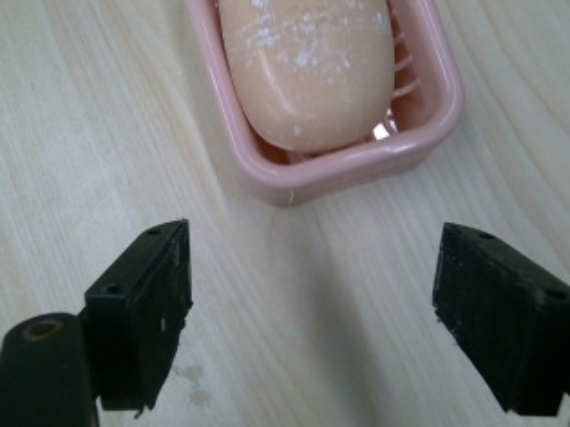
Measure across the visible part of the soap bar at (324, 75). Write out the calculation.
Actual size ≈ 5.5 cm
Edge pixels: (232, 75), (393, 75)
Apparent size = 393 - 232 = 161 px
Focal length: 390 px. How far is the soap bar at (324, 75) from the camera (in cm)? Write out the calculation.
Depth = focal length · actual size / apparent size = 390 · 5.5 / 161 = 13.3 cm
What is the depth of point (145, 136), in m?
0.172
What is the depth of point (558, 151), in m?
0.167
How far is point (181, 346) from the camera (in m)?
0.161
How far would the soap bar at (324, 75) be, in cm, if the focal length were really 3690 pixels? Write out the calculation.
Depth = focal length · actual size / apparent size = 3690 · 5.5 / 161 = 126.1 cm
